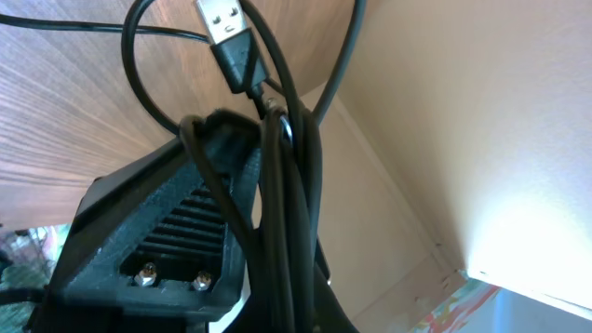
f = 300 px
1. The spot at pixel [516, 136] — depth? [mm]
Approximately 492 mm.
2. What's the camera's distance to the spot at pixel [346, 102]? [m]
Approximately 0.936 m.
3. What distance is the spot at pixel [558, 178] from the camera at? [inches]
Approximately 18.4 in.
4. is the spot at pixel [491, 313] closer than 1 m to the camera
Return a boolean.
False
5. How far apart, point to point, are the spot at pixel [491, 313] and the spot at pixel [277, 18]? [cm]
Approximately 275.5 cm.
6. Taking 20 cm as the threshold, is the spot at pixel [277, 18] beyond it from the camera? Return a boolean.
True
